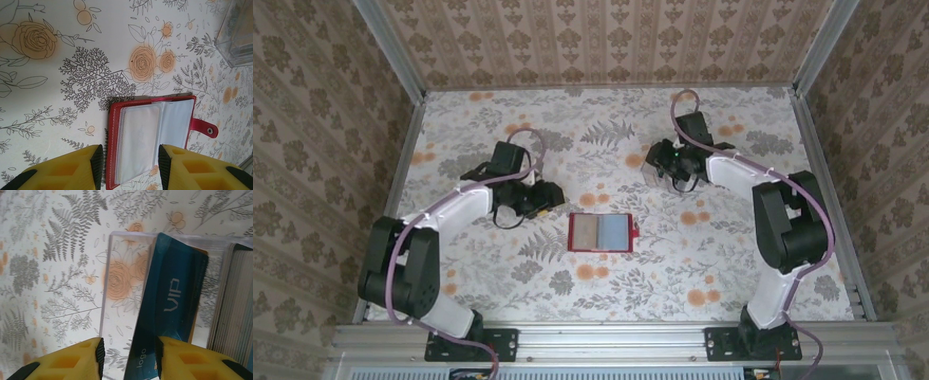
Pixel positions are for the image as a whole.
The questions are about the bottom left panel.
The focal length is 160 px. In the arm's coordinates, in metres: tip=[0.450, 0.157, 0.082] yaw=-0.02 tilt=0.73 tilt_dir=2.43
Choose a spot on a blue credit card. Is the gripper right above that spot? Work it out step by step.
Blue credit card: pixel (174, 297)
Where the gripper would land: (168, 321)
Offset right in the image ~ 0.020 m
Offset up in the image ~ 0.027 m
Image right, in the arm's axes = (cos(yaw), sin(yaw)) = (cos(-0.02), sin(-0.02)) = (1.000, -0.020)
Image up, in the arm's axes = (-sin(yaw), cos(yaw)) = (0.020, 1.000)
Move = offset right * image right + offset up * image up = 0.020 * (1.000, -0.020) + 0.027 * (0.020, 1.000) = (0.021, 0.027) m
Goal = tip + move = (0.450, 0.157) + (0.021, 0.027) = (0.471, 0.184) m
Length of the move = sqrt(0.021**2 + 0.027**2) = 0.034 m
Lined up (within 0.02 m)? 0.034 >= 0.02, so no
